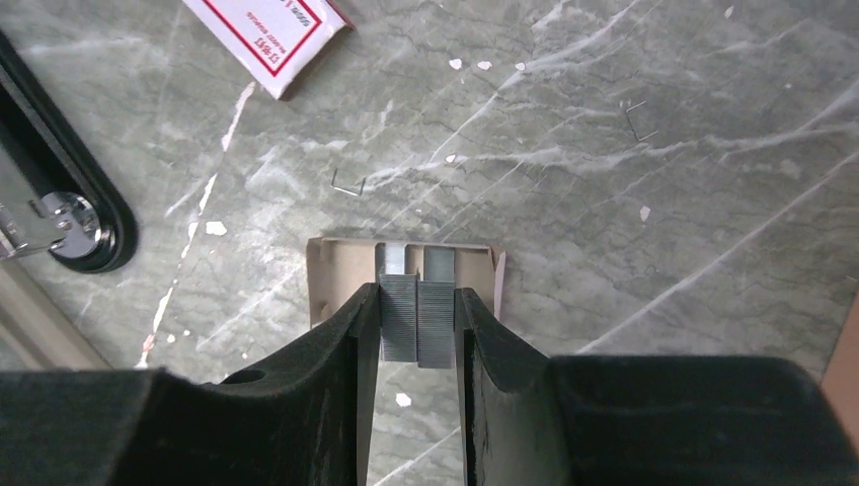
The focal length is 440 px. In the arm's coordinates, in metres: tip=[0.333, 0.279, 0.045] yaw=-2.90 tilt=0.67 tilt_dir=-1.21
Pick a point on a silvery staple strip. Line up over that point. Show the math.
Silvery staple strip: at (398, 284)
Spot straight below the gripper: (420, 296)
Error right in the image ≈ -0.007 m
Error up in the image ≈ 0.005 m
Image right, in the arm's axes = (cos(yaw), sin(yaw)) = (cos(-2.90), sin(-2.90)) = (-0.971, -0.239)
Image up, in the arm's axes = (-sin(yaw), cos(yaw)) = (0.239, -0.971)
Move = error right × image right + error up × image up = -0.007 × (-0.971, -0.239) + 0.005 × (0.239, -0.971) = (0.008, -0.003) m
Target = tip + move = (0.333, 0.279) + (0.008, -0.003) = (0.341, 0.276) m
Distance to move = √(0.008² + (-0.003)²) = 0.009 m
Lined up already (within 0.02 m)? 0.009 < 0.02, so yes
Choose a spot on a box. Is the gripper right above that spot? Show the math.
Box: at (276, 32)
Spot straight below the gripper: (420, 296)
Error right in the image ≈ -0.055 m
Error up in the image ≈ 0.090 m
Image right, in the arm's axes = (cos(yaw), sin(yaw)) = (cos(-2.90), sin(-2.90)) = (-0.971, -0.239)
Image up, in the arm's axes = (-sin(yaw), cos(yaw)) = (0.239, -0.971)
Move = error right × image right + error up × image up = -0.055 × (-0.971, -0.239) + 0.090 × (0.239, -0.971) = (0.075, -0.074) m
Target = tip + move = (0.333, 0.279) + (0.075, -0.074) = (0.408, 0.205) m
Distance to move = √(0.075² + (-0.074)²) = 0.105 m
Lined up (within 0.02 m)? 0.105 ≥ 0.02, so no
